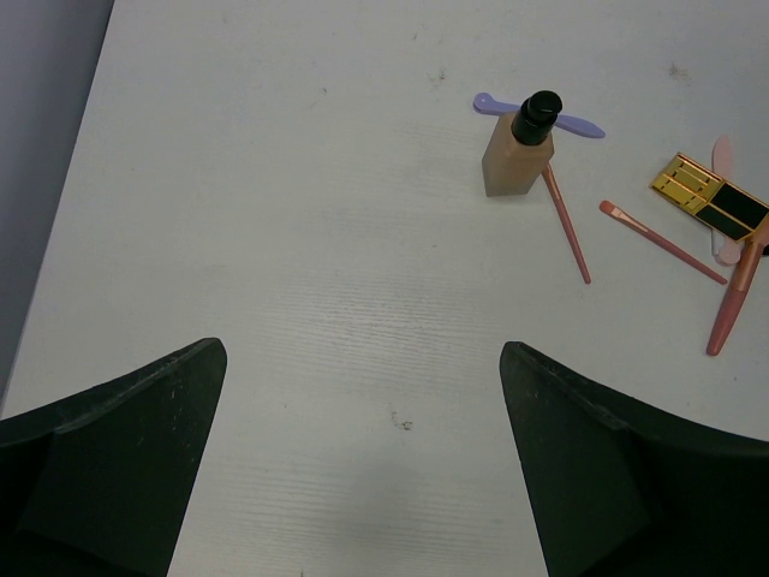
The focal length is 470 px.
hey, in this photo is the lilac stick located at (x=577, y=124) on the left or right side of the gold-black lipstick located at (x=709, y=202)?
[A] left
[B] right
A
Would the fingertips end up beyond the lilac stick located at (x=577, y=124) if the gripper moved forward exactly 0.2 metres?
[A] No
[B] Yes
A
